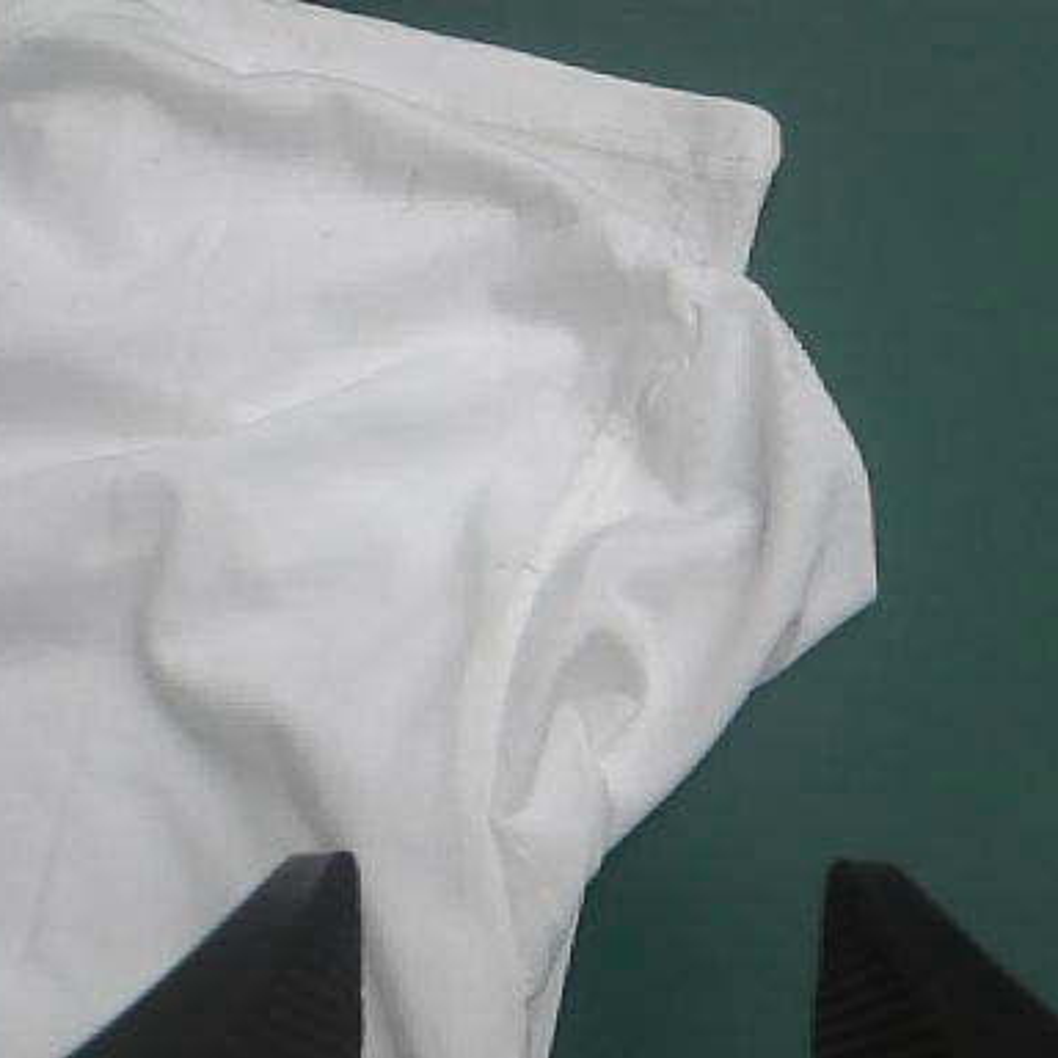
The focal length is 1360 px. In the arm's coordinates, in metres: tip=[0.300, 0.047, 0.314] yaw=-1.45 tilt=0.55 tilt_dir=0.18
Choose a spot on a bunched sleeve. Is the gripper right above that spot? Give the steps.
Bunched sleeve: at (759, 527)
Going straight down, the gripper lands at: (606, 893)
Gap right in the picture ≈ 0.040 m
Gap up in the picture ≈ 0.096 m
Picture right, in the arm's axes = (cos(yaw), sin(yaw)) = (cos(-1.45), sin(-1.45)) = (0.121, -0.993)
Picture up, in the arm's axes = (-sin(yaw), cos(yaw)) = (0.993, 0.121)
Move = gap right * picture right + gap up * picture up = 0.040 * (0.121, -0.993) + 0.096 * (0.993, 0.121) = (0.100, -0.028) m
Goal = tip + move = (0.300, 0.047) + (0.100, -0.028) = (0.400, 0.019) m
Distance to move = sqrt(0.100^2 + (-0.028)^2) = 0.104 m
Lined up (within 0.02 m)? 0.104 >= 0.02, so no
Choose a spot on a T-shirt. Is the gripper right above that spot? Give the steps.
T-shirt: at (114, 497)
Going straight down, the gripper lands at: (606, 893)
Gap right in the picture ≈ -0.131 m
Gap up in the picture ≈ 0.100 m
Picture right, in the arm's axes = (cos(yaw), sin(yaw)) = (cos(-1.45), sin(-1.45)) = (0.121, -0.993)
Picture up, in the arm's axes = (-sin(yaw), cos(yaw)) = (0.993, 0.121)
Move = gap right * picture right + gap up * picture up = -0.131 * (0.121, -0.993) + 0.100 * (0.993, 0.121) = (0.083, 0.142) m
Goal = tip + move = (0.300, 0.047) + (0.083, 0.142) = (0.383, 0.189) m
Distance to move = sqrt(0.083^2 + 0.142^2) = 0.164 m
Lined up (within 0.02 m)? 0.164 >= 0.02, so no
